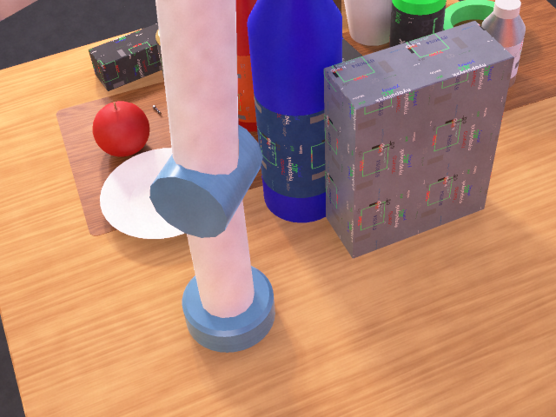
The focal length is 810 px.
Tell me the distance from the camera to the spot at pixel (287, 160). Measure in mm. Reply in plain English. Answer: Depth: 818 millimeters.
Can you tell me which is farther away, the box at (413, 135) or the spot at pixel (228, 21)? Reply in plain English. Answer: The box at (413, 135) is the more distant one.
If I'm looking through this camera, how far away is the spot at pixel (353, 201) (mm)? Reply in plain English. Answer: 785 millimeters.
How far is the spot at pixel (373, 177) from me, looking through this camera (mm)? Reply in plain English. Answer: 770 millimeters, roughly.
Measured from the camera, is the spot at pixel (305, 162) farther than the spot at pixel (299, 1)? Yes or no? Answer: Yes.
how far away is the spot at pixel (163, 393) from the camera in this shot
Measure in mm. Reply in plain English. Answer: It's 753 millimeters away.
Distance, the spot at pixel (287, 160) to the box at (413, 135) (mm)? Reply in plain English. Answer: It comes to 135 millimeters.
